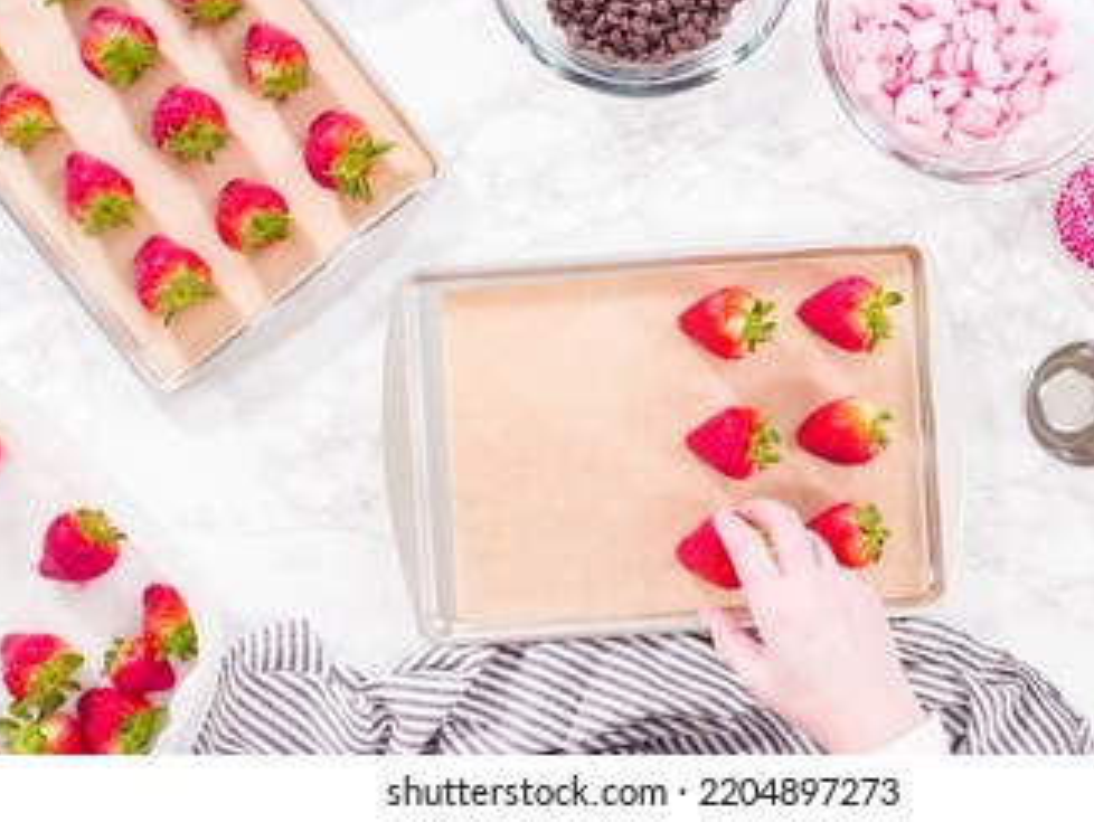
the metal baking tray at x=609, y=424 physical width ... 0.7 feet
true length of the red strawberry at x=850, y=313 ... 0.2 feet
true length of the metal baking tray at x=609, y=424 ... 1.1 feet
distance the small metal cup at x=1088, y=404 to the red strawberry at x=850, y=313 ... 0.6 feet
